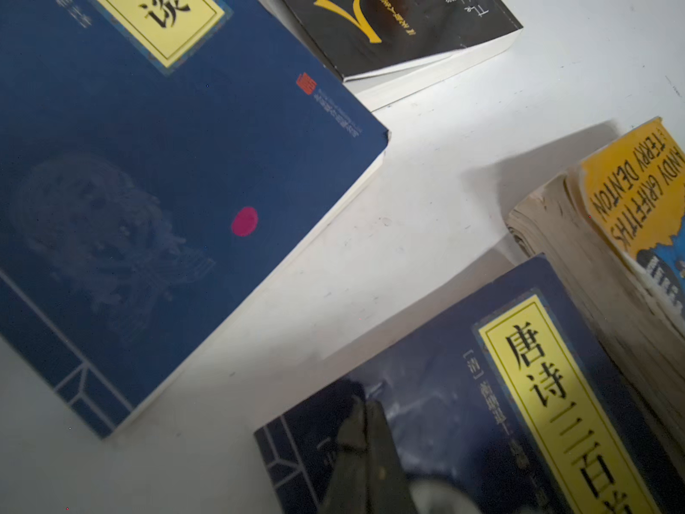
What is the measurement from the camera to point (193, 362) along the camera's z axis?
0.101m

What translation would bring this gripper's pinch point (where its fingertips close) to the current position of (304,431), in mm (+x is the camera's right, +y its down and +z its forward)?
(-19, 4, 0)

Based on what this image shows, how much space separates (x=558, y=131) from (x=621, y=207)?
0.225 ft

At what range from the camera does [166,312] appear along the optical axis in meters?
0.098

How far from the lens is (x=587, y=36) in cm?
18.6

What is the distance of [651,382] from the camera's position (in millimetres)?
107

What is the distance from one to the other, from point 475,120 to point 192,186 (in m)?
0.138

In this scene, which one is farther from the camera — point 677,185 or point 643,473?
point 677,185

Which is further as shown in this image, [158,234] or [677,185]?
[677,185]

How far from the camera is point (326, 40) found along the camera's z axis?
0.424 feet

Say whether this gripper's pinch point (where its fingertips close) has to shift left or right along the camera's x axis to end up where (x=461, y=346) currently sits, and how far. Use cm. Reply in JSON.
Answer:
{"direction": "right", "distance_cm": 3.5}

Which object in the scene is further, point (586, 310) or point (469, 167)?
point (469, 167)

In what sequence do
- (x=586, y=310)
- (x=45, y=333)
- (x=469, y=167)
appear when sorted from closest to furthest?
(x=45, y=333), (x=586, y=310), (x=469, y=167)

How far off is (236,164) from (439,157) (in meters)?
0.092

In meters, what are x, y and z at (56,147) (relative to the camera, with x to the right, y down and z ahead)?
(-0.095, -0.034, 0.103)

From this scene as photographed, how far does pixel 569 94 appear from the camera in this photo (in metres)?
0.167

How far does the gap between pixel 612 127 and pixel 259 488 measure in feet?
0.832

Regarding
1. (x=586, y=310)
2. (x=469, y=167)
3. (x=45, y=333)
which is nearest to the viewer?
(x=45, y=333)

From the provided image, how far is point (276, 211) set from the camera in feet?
0.357

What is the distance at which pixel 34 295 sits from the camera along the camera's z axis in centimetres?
9.4

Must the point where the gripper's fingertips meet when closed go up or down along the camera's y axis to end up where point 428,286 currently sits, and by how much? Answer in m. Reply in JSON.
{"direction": "up", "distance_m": 0.038}

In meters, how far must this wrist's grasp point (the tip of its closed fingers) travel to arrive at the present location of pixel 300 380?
0.025

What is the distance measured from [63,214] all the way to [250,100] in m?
0.072

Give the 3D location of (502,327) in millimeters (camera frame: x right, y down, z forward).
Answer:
(59, 24, 102)

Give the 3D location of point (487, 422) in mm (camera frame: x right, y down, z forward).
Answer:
(49, 52, 94)

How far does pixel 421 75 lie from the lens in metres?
0.140

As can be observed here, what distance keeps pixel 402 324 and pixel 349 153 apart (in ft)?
0.223
